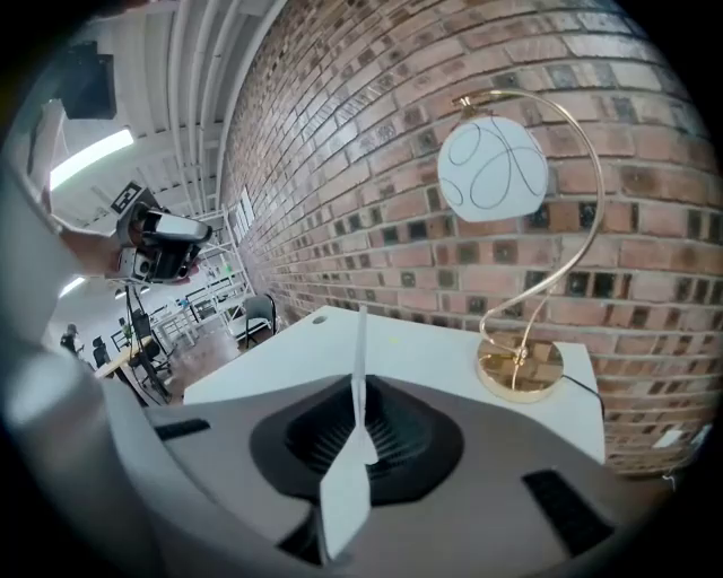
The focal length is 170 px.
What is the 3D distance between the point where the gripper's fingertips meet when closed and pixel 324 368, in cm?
30.1

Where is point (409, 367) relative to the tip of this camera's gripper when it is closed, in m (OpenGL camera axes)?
(0.102, -0.106, -0.202)

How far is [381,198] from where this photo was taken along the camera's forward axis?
15.65 inches

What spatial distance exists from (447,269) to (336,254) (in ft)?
1.297

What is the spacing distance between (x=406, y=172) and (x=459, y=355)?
40.1 centimetres

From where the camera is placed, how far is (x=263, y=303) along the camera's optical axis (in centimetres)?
117.7

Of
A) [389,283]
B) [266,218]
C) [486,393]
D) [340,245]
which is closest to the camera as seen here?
[486,393]

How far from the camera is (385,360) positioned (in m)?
0.343

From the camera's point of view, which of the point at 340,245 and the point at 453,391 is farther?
the point at 340,245

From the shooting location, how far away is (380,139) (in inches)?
12.86

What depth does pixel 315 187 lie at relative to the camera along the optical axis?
545 mm

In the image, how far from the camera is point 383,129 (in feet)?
1.014

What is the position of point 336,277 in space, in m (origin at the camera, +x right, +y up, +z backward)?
(-0.100, 0.038, -0.674)

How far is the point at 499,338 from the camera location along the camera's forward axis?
11.16 inches

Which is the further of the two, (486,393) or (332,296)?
(332,296)

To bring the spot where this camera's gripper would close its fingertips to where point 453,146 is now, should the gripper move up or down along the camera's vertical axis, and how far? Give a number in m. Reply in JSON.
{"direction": "up", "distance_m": 0.206}

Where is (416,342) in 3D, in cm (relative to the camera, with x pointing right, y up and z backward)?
(12.7, -12.9, -37.0)

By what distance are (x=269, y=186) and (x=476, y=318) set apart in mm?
1078

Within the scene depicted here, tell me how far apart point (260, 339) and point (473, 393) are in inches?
103.28

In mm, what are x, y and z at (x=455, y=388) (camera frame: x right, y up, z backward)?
(155, -168, -233)

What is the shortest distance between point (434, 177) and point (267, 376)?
0.600 m

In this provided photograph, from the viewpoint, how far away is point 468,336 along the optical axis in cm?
33.1

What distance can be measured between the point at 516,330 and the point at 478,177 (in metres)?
0.340

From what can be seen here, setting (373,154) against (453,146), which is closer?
(453,146)

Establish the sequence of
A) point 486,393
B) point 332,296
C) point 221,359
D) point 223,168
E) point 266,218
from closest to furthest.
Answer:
point 486,393, point 332,296, point 266,218, point 223,168, point 221,359

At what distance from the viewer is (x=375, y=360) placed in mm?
351

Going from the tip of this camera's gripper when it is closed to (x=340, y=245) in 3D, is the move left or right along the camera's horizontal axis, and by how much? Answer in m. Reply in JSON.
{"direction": "left", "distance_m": 0.064}
